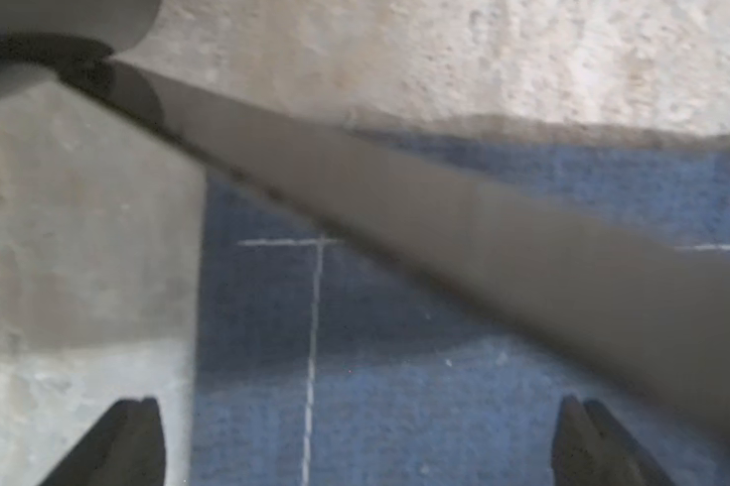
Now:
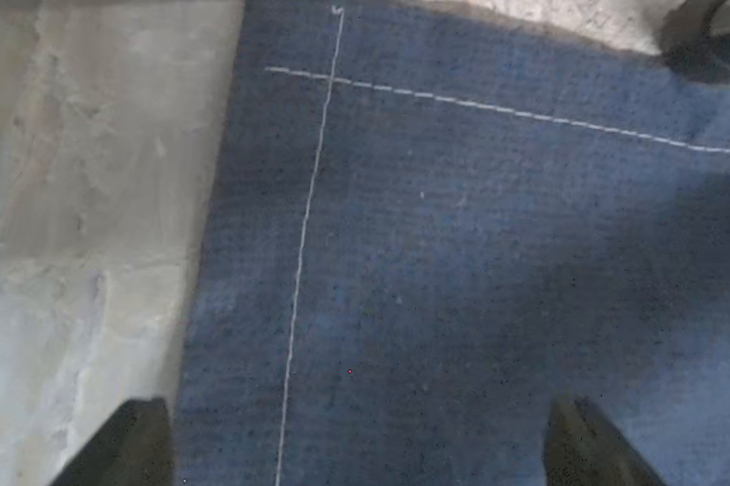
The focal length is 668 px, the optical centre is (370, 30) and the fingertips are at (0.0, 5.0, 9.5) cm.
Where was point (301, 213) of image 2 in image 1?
[302, 399]
